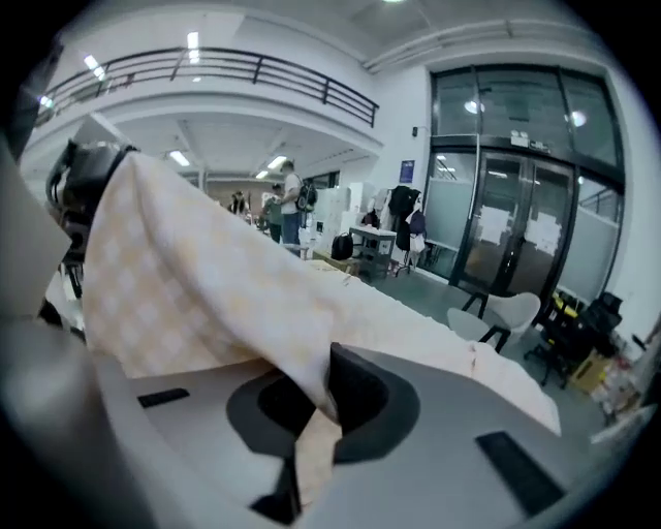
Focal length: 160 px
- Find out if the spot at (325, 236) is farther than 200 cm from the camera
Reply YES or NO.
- YES
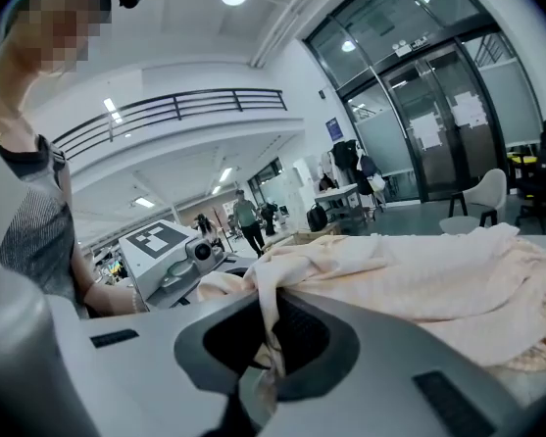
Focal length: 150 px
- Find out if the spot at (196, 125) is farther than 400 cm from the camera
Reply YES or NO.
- NO
